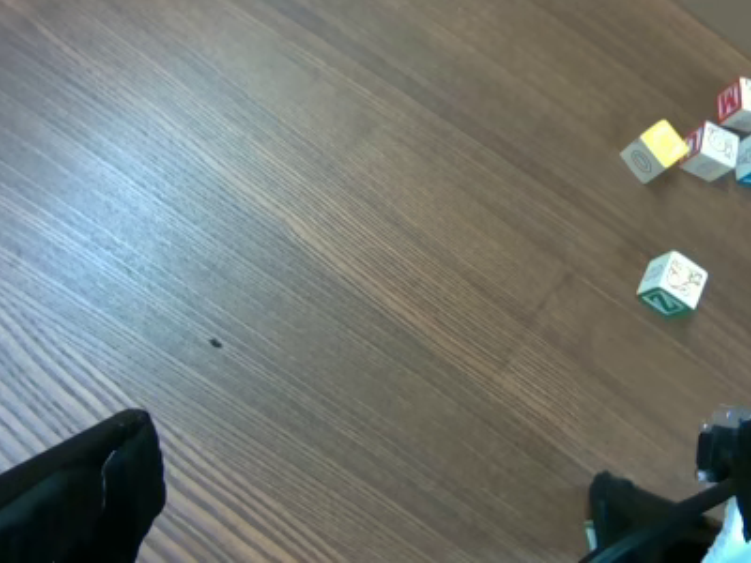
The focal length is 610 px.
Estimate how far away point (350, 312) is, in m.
0.367
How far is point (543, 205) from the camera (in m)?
0.429
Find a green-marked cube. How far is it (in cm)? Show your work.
Pixel: (676, 278)
Endpoints: (645, 271), (699, 298)
Apparent size = √((699 - 645)² + (298 - 271)²) = 60 px
Real size ≈ 3.9 cm
Distance = focal length × real size / apparent size = 610 × 3.9 / 60 = 39.6 cm
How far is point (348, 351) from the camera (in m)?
0.358
